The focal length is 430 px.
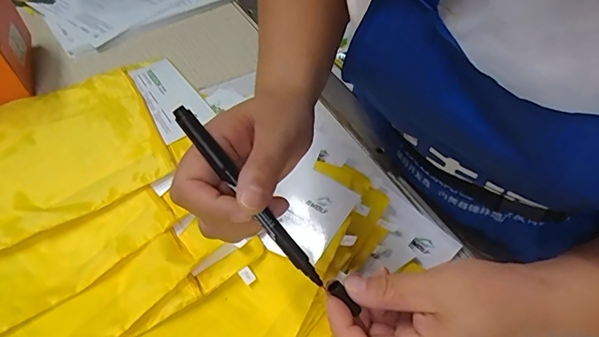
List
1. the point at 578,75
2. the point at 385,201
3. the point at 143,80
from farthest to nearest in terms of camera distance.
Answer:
1. the point at 143,80
2. the point at 385,201
3. the point at 578,75

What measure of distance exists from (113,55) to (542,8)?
2.035 ft

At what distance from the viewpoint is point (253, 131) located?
0.829 feet

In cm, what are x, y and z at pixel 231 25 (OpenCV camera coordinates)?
(-11.5, -24.2, 73.2)

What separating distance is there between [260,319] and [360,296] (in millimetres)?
148

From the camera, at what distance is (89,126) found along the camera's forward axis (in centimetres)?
53.4

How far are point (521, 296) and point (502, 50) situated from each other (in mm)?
134

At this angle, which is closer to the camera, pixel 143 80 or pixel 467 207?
pixel 467 207

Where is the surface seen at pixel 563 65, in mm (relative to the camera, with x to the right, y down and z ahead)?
(128, -50, 210)

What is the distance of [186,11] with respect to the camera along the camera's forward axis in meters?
0.76

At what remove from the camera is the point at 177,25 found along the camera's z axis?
72.6 centimetres

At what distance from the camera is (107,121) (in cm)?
53.5

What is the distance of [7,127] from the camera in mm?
544

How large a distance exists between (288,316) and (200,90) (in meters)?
0.36

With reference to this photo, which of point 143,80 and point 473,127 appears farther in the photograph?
point 143,80

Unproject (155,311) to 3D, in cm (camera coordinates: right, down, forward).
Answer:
(-12.3, 12.2, 36.9)

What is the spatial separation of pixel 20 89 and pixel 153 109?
0.761ft

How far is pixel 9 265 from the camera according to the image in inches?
15.94

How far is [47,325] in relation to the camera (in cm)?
35.9

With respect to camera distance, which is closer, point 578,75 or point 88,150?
point 578,75

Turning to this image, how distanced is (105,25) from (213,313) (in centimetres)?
56.0

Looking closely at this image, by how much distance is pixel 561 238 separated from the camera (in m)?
0.37

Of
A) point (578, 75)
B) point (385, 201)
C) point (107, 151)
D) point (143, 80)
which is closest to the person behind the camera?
point (578, 75)
